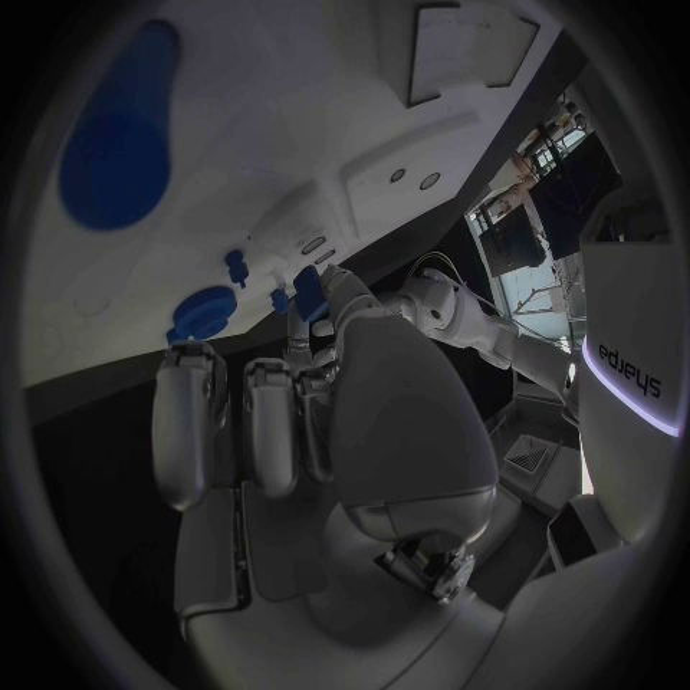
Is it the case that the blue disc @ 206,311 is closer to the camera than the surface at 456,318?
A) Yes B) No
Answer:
A
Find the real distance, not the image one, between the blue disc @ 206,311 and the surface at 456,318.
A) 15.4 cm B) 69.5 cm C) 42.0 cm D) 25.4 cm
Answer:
C
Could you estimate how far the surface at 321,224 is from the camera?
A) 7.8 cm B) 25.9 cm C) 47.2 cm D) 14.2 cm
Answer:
D
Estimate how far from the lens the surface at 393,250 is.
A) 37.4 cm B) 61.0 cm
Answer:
A
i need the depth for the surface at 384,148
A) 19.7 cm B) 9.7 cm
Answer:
B
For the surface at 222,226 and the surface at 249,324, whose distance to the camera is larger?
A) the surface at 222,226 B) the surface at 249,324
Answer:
B
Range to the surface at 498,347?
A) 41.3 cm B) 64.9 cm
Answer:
A
